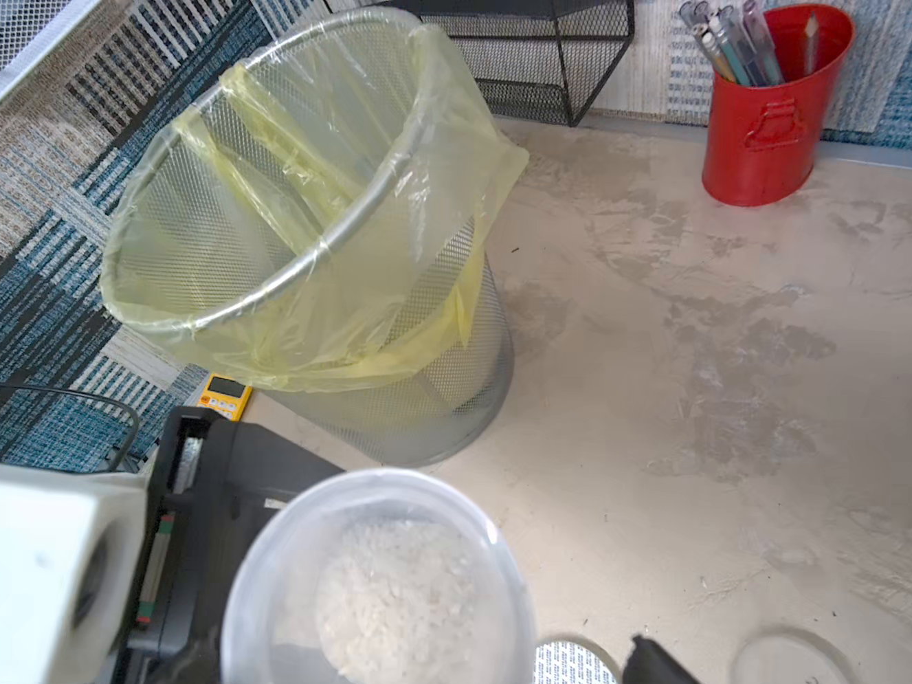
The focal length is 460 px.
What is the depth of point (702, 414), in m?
0.393
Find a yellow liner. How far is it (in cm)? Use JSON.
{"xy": [412, 143], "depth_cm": 23.6}
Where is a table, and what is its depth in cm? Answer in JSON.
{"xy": [697, 358], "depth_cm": 41.4}
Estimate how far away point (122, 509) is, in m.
0.090
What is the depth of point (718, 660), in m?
0.323
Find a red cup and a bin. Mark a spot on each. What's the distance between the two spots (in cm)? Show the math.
Red cup: at (768, 143), depth ≈ 39.9 cm
Bin: at (326, 251), depth ≈ 23.0 cm
Gap in the image plane ≈ 37.3 cm
Depth gap = 39.9 - 23.0 = 16.9 cm
Straight-line distance = sqrt(gap in the image plane^2 + depth gap^2) = sqrt(37.3^2 + 16.9^2) = 40.9 cm
